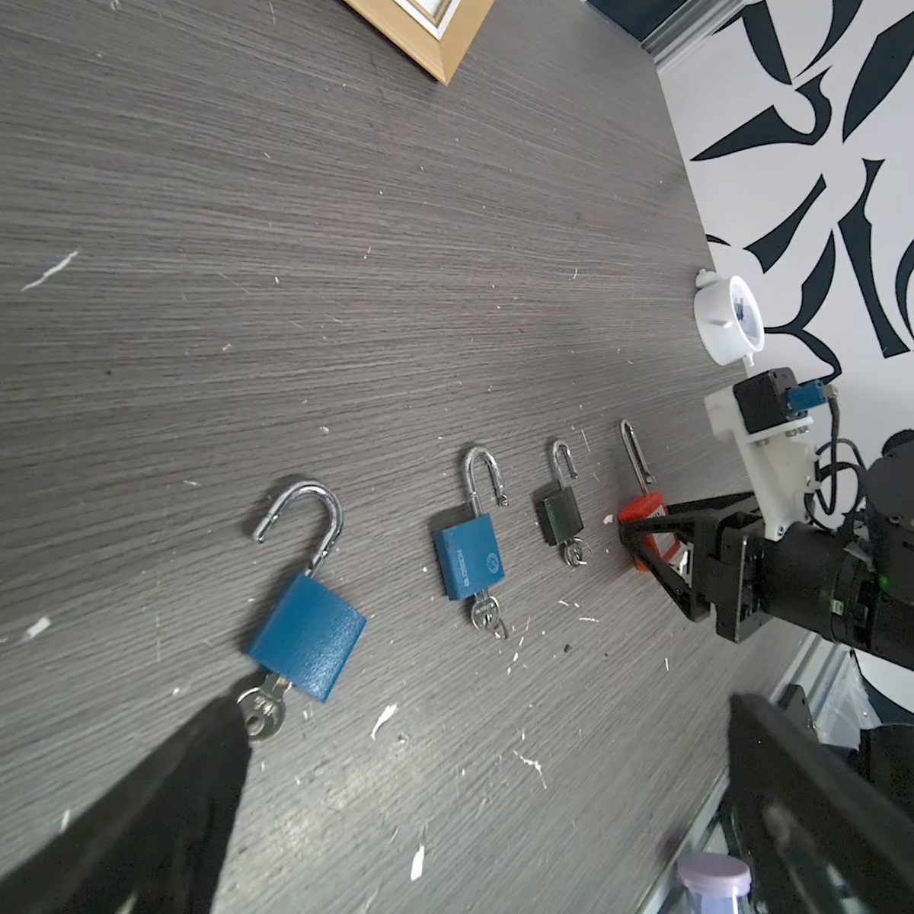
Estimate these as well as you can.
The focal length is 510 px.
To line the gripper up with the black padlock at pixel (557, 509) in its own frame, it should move 5.3 centimetres to the right and 10.0 centimetres down.
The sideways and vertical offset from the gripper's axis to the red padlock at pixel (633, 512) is 12.0 centimetres to the right and 13.4 centimetres down.
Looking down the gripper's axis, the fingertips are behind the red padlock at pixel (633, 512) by 26.1 centimetres.
